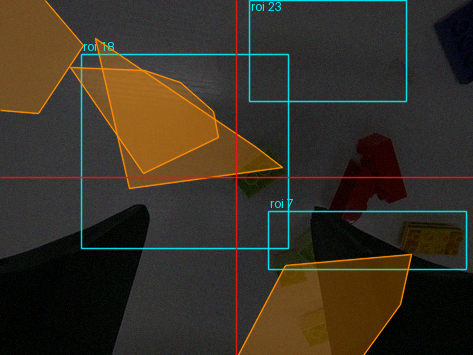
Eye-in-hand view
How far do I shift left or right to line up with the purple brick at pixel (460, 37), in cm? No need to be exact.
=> Right 20 cm
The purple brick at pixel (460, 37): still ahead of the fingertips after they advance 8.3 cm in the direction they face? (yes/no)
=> Yes
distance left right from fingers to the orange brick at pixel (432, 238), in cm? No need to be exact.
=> Right 22 cm
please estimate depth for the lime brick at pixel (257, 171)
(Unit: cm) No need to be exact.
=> 28 cm
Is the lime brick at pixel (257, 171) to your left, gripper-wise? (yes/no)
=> No
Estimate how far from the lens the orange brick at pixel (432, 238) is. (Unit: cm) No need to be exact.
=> 31 cm
